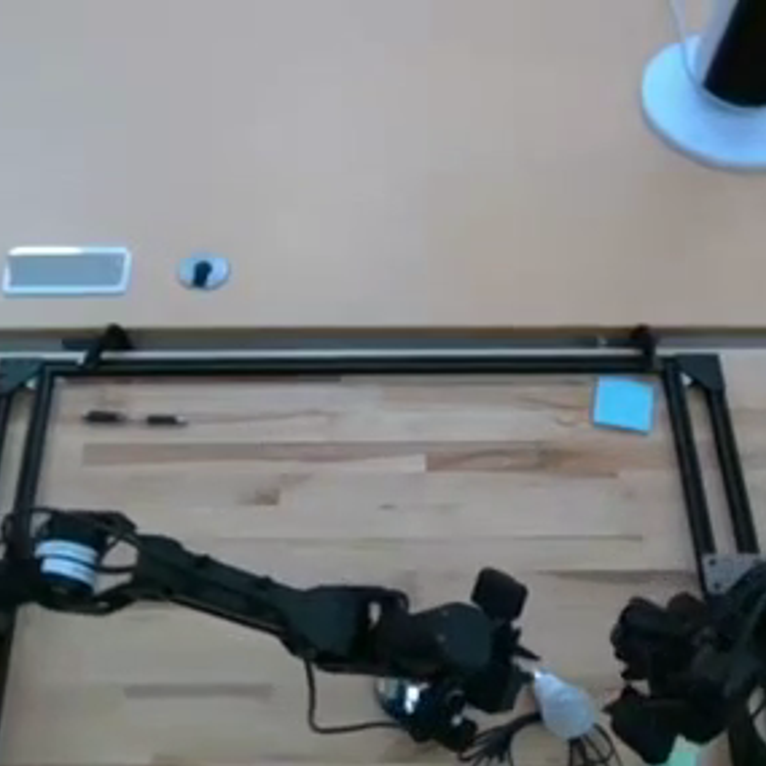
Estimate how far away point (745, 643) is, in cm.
71.9
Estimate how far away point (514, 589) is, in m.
0.850
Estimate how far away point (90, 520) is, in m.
0.756
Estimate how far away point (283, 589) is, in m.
0.773
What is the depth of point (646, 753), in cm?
79.8
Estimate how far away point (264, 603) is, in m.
0.759
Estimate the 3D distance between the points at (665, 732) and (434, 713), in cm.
23.0
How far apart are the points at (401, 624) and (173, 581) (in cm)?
21.0
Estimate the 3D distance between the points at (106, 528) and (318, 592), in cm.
20.0
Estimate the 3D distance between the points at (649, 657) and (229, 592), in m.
0.398
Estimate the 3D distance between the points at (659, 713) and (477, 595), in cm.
20.5
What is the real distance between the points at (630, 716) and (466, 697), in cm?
15.2
